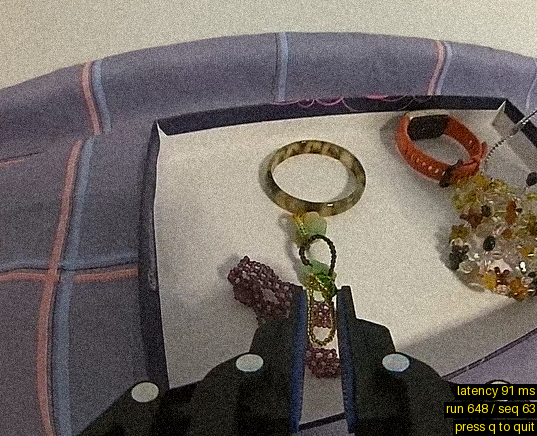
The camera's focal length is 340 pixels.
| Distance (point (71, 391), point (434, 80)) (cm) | 39 |
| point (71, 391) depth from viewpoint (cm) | 13 |
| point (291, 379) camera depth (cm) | 8 |
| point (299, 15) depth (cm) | 26 |
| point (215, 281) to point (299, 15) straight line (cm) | 24 |
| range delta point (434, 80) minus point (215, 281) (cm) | 14 |
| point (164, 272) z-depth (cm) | 17 |
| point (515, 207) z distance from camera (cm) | 17 |
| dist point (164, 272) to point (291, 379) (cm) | 11 |
